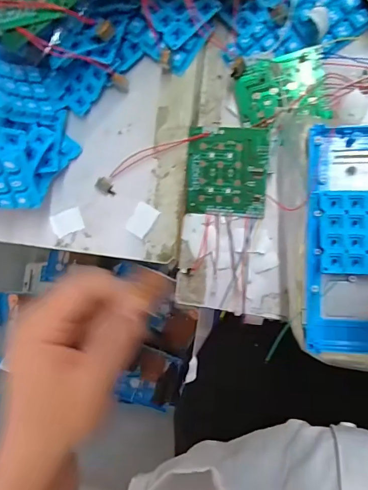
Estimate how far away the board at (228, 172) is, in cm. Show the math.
Edge pixels: (227, 127), (227, 214)
Physical size ≈ 7.3 cm
Size in the image = 214 - 127 = 87 px
Focal length ≈ 390 px
Depth = focal length * physical size / size in the image = 390 * 7.3 / 87 = 32.7 cm
